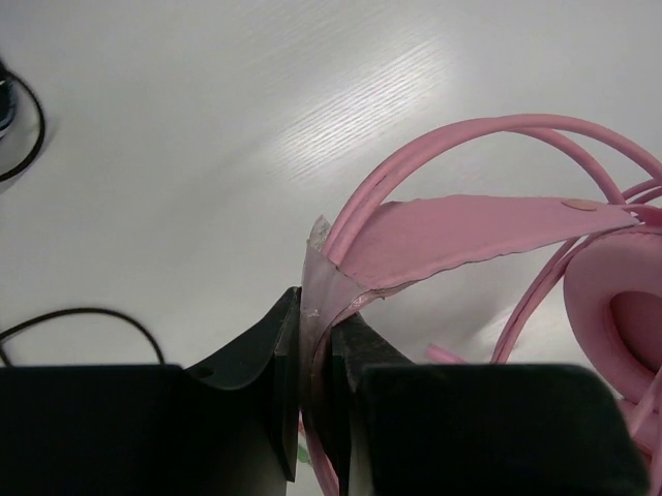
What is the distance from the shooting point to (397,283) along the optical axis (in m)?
0.118

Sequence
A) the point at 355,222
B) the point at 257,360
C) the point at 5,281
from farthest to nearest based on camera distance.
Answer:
the point at 5,281 → the point at 355,222 → the point at 257,360

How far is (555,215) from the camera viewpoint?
0.148 meters

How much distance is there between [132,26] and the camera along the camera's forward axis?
31.4 centimetres

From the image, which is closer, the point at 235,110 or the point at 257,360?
the point at 257,360

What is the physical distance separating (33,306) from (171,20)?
24.7 cm

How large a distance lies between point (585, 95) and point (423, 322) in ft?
0.746

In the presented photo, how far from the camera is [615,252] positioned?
170 mm

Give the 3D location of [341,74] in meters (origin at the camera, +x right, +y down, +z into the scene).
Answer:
(0.006, -0.142, 0.319)

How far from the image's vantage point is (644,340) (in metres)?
0.181

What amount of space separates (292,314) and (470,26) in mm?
313

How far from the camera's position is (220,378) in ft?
0.229

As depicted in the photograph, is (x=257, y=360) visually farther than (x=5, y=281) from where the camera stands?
No

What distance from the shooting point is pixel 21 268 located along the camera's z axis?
1.011ft

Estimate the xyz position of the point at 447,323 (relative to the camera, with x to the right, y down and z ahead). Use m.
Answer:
(0.090, 0.056, 0.321)

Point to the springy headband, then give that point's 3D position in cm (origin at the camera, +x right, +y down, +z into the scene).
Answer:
(486, 229), at (5.2, -0.8, 13.8)

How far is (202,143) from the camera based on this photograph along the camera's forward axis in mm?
315

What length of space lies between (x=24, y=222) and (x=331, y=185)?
0.784 ft
